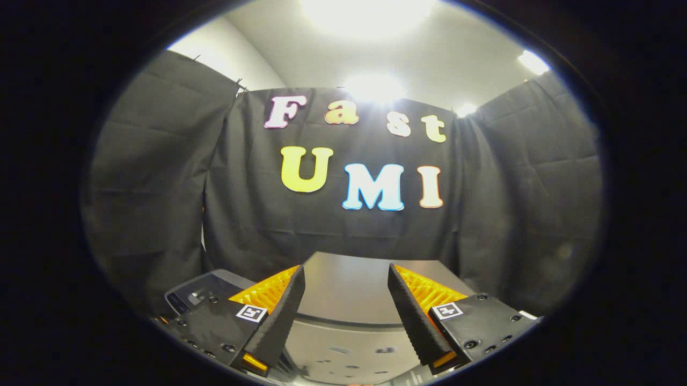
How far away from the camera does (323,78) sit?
2052mm

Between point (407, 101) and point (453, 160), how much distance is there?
674 millimetres

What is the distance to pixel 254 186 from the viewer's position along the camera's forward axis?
95.7 cm

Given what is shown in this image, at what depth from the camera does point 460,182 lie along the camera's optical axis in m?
1.028

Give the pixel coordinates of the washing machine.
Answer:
(343,354)

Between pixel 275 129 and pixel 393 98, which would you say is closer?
pixel 275 129

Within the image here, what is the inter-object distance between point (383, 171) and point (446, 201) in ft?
1.554

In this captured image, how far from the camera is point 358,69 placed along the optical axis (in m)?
1.816

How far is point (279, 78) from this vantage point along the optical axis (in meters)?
1.890

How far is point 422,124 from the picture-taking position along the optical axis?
113.4 centimetres

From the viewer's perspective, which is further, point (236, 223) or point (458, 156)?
point (458, 156)

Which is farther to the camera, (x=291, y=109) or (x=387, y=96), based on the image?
(x=387, y=96)

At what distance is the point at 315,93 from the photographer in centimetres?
106.5

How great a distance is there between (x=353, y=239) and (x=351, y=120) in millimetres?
889

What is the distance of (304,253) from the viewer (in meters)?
0.967

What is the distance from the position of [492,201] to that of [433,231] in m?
0.441

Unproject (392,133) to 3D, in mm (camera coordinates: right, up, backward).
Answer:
(295, 518, -1091)

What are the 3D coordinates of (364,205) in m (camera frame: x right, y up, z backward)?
(0.094, -0.032, -1.020)
